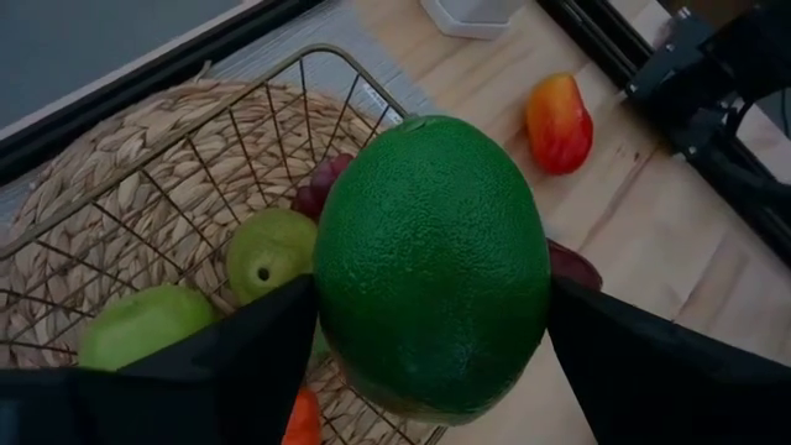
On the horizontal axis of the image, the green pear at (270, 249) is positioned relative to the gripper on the left.
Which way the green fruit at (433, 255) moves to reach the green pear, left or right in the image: left.
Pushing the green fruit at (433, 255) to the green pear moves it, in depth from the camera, farther
